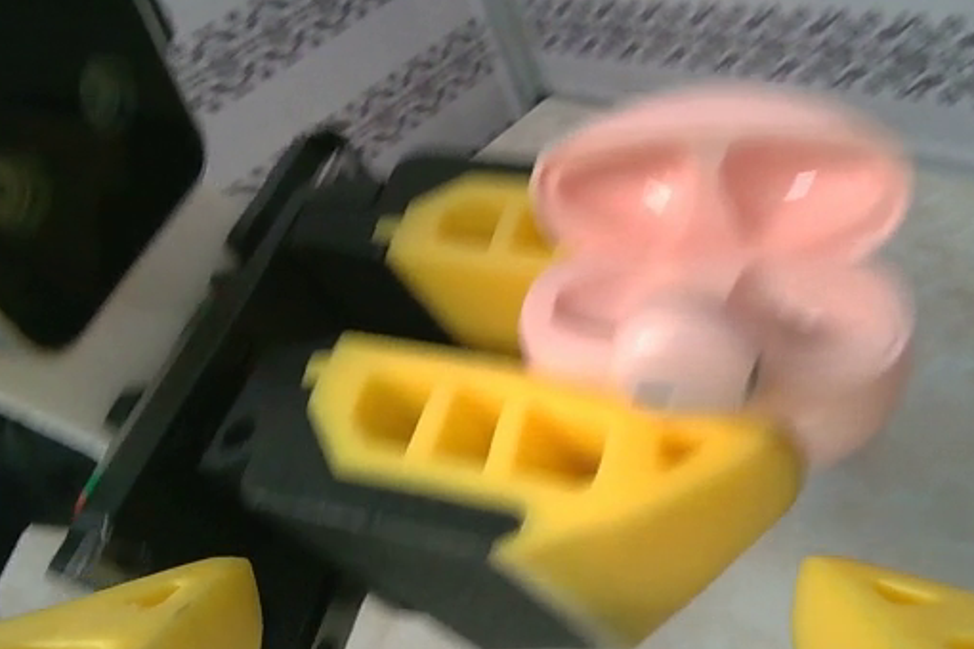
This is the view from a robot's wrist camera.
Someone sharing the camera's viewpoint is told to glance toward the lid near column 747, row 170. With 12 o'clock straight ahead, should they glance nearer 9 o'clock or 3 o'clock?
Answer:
3 o'clock
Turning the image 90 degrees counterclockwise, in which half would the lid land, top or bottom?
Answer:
Top
